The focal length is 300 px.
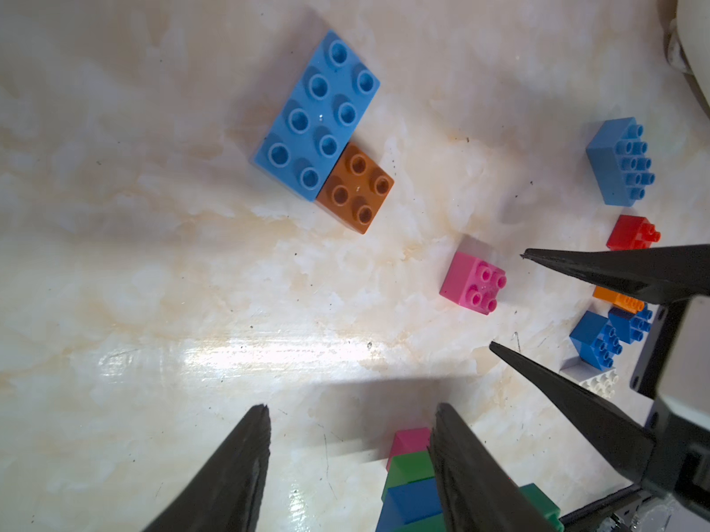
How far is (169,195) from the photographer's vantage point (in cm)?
12.8

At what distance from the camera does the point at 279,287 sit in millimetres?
160

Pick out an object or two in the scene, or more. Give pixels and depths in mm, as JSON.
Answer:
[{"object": "light blue brick", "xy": [316, 114], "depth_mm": 129}]

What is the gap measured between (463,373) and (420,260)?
0.11m

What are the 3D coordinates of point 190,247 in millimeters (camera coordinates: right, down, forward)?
(-77, -8, 137)

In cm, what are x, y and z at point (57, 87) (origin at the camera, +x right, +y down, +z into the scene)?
(-11.0, -6.2, 10.4)

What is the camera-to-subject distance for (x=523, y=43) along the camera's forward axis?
0.633ft

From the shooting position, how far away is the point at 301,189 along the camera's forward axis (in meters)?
0.13

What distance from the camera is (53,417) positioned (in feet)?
0.43

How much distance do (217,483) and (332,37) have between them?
0.489 ft

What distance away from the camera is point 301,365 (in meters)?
0.18

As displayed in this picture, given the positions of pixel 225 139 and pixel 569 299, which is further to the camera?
pixel 569 299

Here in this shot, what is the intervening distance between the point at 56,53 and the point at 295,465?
0.734ft

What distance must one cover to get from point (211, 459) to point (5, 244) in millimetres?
117

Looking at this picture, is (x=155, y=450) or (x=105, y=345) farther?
(x=155, y=450)

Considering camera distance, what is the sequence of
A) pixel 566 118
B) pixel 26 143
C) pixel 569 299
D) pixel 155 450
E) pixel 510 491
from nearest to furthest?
1. pixel 510 491
2. pixel 26 143
3. pixel 155 450
4. pixel 566 118
5. pixel 569 299

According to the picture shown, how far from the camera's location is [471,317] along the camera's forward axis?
23.3 centimetres

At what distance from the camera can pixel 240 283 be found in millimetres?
151
